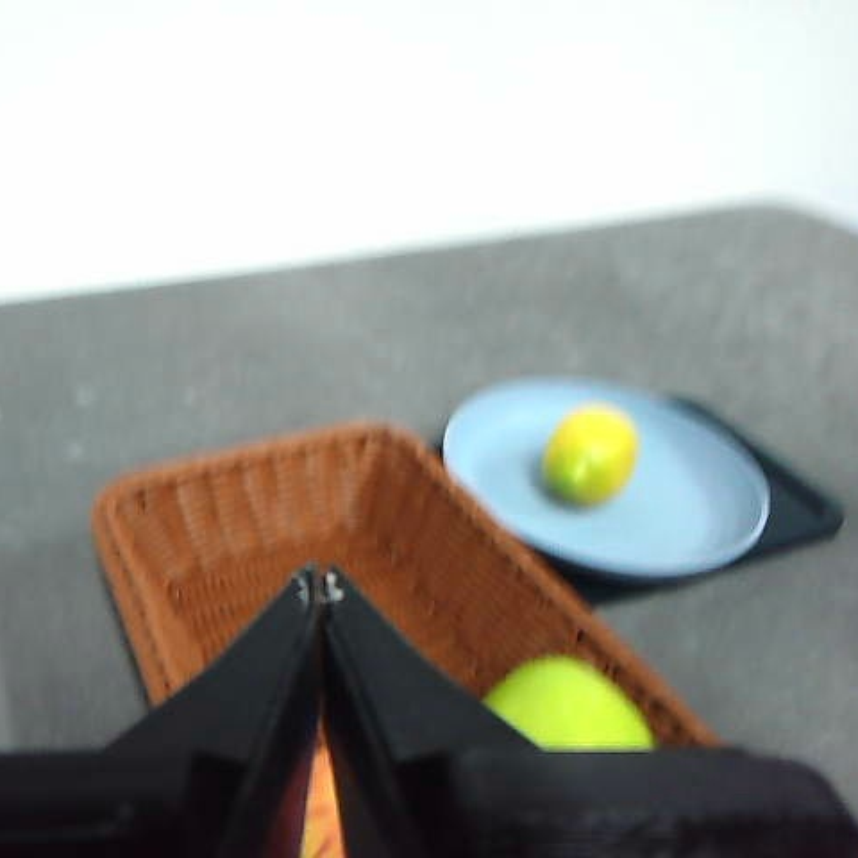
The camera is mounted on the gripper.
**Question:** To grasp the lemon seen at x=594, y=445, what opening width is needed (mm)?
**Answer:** 52 mm.

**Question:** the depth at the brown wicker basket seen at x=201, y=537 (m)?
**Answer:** 0.461 m.

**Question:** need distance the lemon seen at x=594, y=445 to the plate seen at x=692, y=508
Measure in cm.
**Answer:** 8.5 cm.

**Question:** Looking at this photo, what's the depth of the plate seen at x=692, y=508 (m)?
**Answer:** 0.529 m.

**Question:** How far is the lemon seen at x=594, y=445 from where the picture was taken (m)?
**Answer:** 0.506 m.

